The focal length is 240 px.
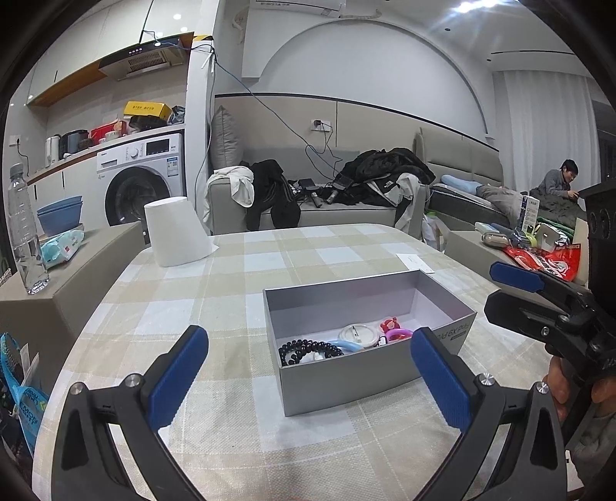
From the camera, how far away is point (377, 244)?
1.692 ft

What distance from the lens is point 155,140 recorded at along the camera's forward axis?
1007 millimetres

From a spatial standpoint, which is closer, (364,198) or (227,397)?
(227,397)

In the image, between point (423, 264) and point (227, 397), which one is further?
point (423, 264)

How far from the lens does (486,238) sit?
0.40 metres

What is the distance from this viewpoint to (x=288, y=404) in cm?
15.0

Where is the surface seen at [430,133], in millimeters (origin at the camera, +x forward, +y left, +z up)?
(1924, -1253, 1321)

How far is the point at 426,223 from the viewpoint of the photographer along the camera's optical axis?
157.6 cm

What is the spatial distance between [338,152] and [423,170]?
710 millimetres

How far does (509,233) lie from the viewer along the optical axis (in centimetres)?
42.5

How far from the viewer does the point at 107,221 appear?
104.9 cm

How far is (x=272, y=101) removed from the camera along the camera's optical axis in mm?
1555

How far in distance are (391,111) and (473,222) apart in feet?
4.17

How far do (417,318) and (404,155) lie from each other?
4.988ft

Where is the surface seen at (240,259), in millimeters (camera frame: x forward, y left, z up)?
(432, 127, 7)

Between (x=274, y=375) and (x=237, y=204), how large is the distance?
1049 millimetres

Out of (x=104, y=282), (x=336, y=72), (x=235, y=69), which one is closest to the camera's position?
(x=104, y=282)

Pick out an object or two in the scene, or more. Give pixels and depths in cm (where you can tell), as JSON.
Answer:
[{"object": "light blue ring", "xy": [347, 346]}, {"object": "red figure charm", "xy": [390, 325], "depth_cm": 23.5}, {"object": "black bead bracelet", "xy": [308, 350]}, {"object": "open grey box", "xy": [339, 385], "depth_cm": 15.1}, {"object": "water bottle", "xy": [25, 231]}, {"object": "white card", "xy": [415, 263], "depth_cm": 43.2}]
